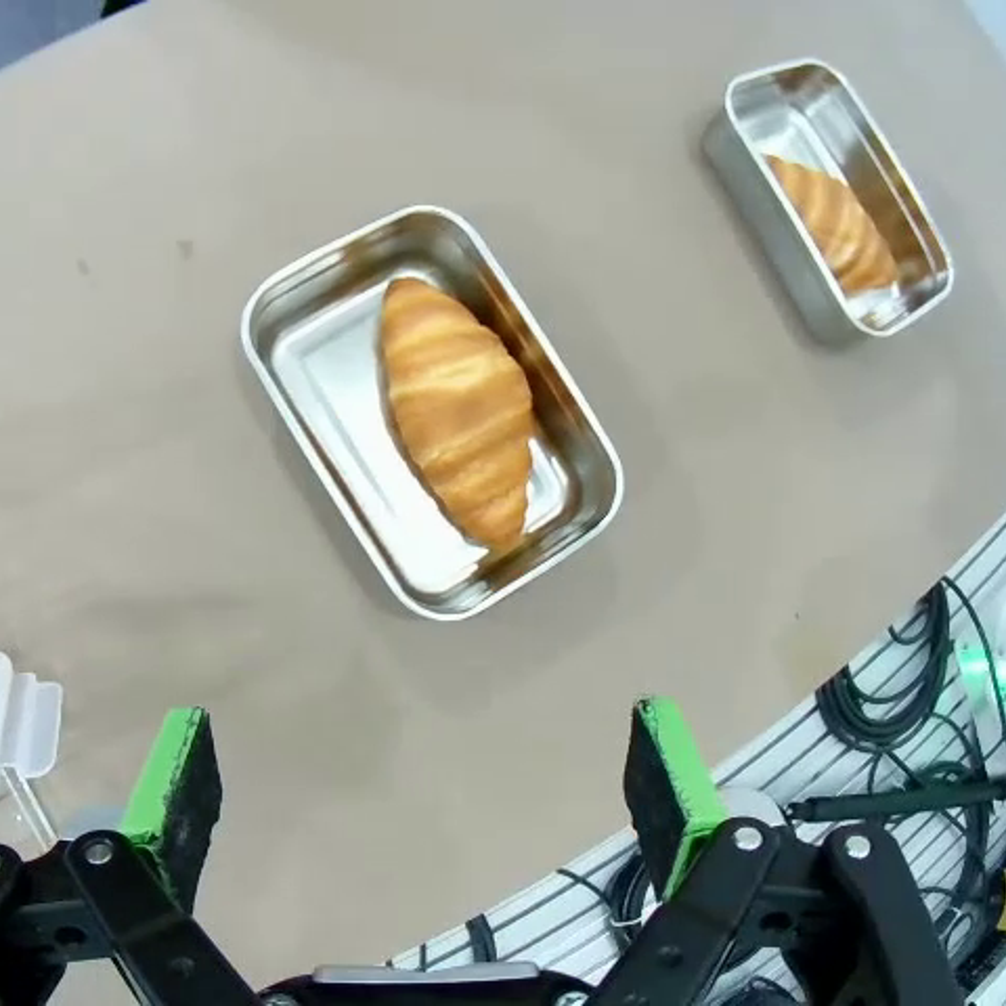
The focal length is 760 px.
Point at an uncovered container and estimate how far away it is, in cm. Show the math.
Position in the image: (311, 319)
Edges: (331, 244), (536, 576)
Size in the image = √((536 - 331)² + (576 - 244)²) = 390 px
Real size ≈ 19.0 cm
Distance = focal length · real size / size in the image = 760 · 19.0 / 390 = 37.0 cm
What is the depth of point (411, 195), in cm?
40.8
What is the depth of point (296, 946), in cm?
37.6
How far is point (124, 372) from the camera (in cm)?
38.5
